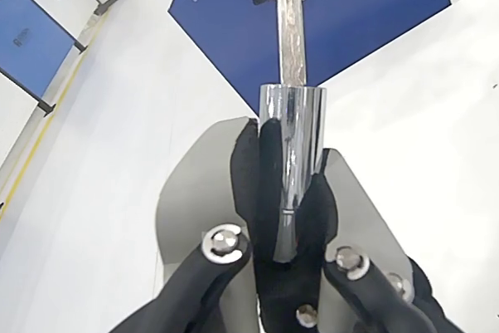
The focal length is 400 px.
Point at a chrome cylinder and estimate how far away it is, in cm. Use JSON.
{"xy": [297, 108], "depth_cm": 11.0}
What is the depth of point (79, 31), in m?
5.079
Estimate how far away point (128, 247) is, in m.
1.783
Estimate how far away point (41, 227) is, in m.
2.429
